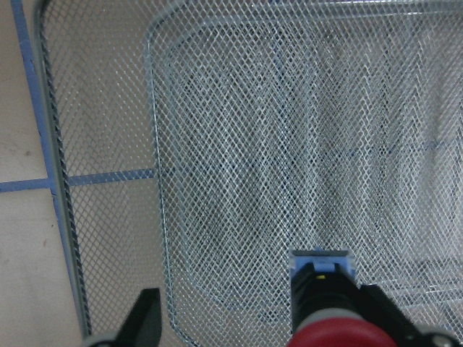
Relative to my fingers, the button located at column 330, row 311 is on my right.
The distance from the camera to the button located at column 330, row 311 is 5.8 in.
